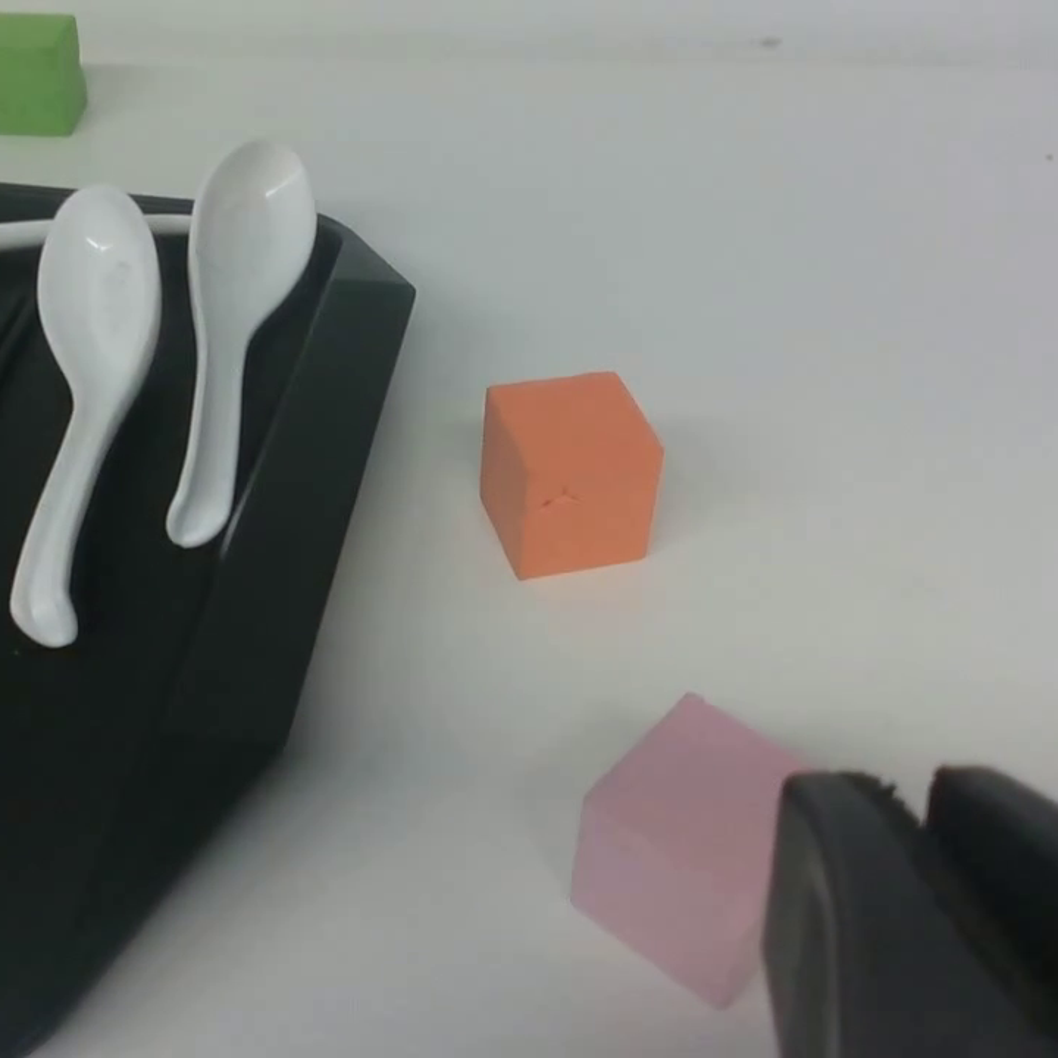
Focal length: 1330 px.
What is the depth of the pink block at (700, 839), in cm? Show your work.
True span ≈ 4.6 cm
Endpoints: (628, 945), (768, 742)
Apparent span = √((768 - 628)² + (945 - 742)²) = 247 px
Depth = focal length × true span / apparent span = 1330 × 4.6 / 247 = 24.8 cm
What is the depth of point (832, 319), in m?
0.417
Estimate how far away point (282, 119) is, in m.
0.532
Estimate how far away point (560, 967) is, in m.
0.256
